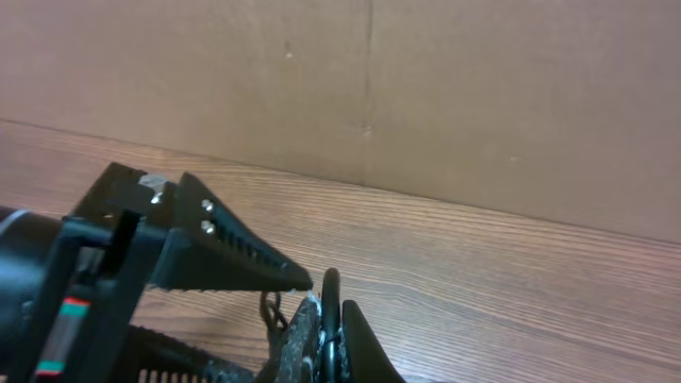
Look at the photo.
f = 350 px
How much further away from here is pixel (466, 209) than the brown cardboard wall @ (427, 86)?
a) 0.130 m
b) 0.242 m
a) 0.130 m
How much further away from here is pixel (120, 17) than pixel (300, 270)?
a) 0.566 m
b) 0.269 m
b) 0.269 m
How much further away from here is pixel (393, 331) than pixel (329, 336)?
a) 0.352 m
b) 0.600 m
a) 0.352 m
Pixel (291, 61) is how far from the camera?
a) 0.759 m
b) 0.424 m
c) 0.236 m
d) 0.132 m
b) 0.424 m
Quick check: how far is pixel (466, 209) from pixel (393, 331)?
a) 0.088 m
b) 0.221 m
c) 0.140 m
b) 0.221 m
How much distance separates the camera from pixel (401, 289)?
a) 0.710 m
b) 0.458 m
b) 0.458 m
